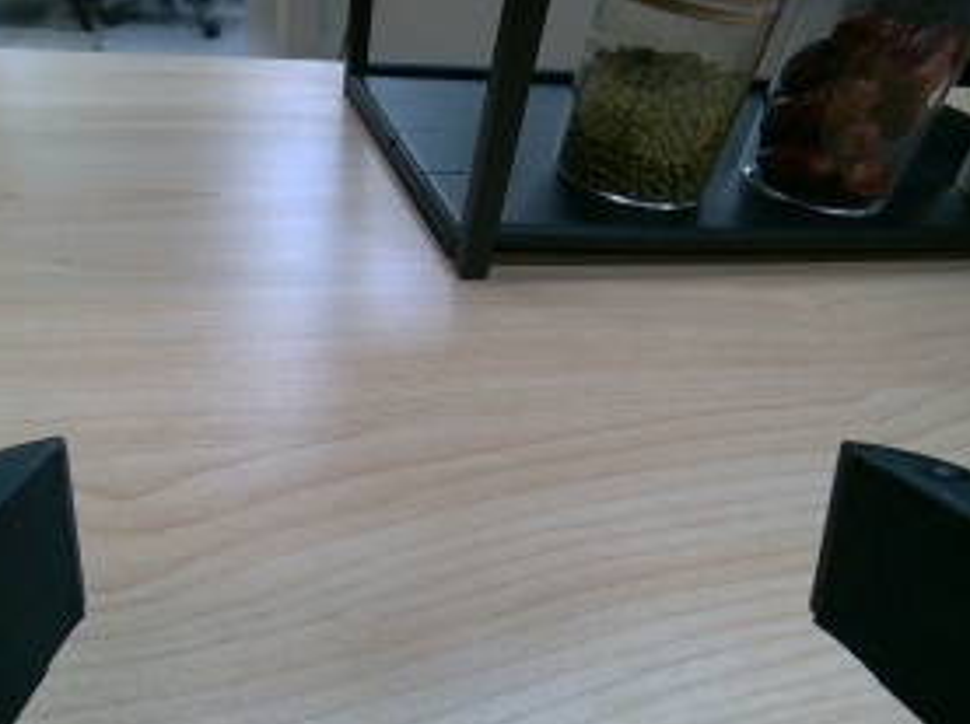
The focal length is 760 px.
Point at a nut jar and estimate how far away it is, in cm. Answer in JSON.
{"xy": [877, 47], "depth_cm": 28.5}
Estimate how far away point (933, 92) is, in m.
0.295
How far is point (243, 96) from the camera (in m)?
0.387
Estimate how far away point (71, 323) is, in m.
0.218
